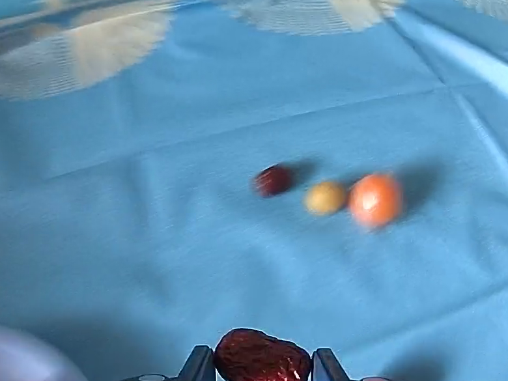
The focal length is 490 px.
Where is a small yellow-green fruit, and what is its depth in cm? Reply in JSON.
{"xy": [325, 198], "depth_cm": 35.9}
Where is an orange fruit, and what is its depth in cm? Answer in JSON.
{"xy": [376, 198], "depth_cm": 34.6}
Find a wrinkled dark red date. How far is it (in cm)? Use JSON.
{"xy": [262, 372], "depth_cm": 13.9}
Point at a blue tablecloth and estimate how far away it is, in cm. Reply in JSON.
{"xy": [150, 229], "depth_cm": 35.9}
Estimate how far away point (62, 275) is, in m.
0.335
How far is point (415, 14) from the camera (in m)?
0.520
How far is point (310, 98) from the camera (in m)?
0.438
